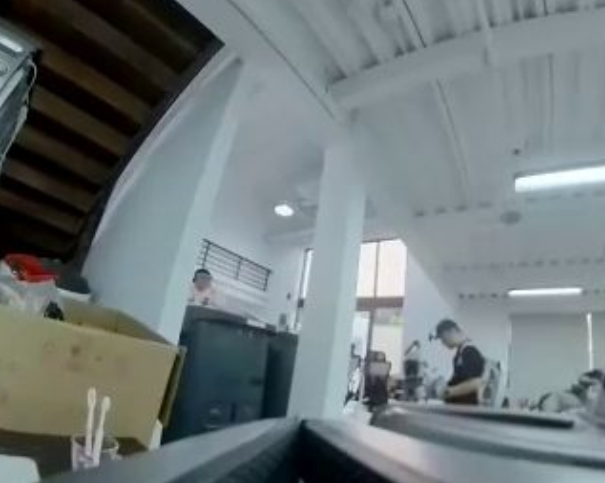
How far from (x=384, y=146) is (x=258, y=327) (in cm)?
188.7

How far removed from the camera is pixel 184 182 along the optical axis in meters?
1.332

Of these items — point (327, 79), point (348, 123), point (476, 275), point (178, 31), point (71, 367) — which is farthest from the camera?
point (476, 275)

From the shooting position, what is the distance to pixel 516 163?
2.176 meters

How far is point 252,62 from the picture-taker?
154.8 cm

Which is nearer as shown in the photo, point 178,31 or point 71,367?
point 71,367

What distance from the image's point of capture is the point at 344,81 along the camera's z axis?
1.830 meters

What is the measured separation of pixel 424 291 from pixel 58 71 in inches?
216.97

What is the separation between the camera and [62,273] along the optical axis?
121.4 cm

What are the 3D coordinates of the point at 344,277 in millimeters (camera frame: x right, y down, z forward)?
(246, 209, 1656)

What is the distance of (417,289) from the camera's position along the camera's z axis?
4951 mm

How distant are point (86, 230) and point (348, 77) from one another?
2394 millimetres

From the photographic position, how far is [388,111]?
2.088m

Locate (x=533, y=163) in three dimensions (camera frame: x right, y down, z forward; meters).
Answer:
(1.950, -0.708, 2.076)

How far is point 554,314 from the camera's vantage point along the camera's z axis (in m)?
4.319

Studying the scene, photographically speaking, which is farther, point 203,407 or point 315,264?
point 315,264

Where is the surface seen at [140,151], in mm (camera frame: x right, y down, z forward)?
(-1303, -756, 2126)

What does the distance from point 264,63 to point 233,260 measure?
291.8cm

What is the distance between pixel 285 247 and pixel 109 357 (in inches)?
167.07

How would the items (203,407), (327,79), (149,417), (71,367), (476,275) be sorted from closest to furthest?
1. (71,367)
2. (149,417)
3. (203,407)
4. (327,79)
5. (476,275)

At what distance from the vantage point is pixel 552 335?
420.1 centimetres

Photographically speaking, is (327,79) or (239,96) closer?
(239,96)

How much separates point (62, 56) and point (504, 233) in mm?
4617
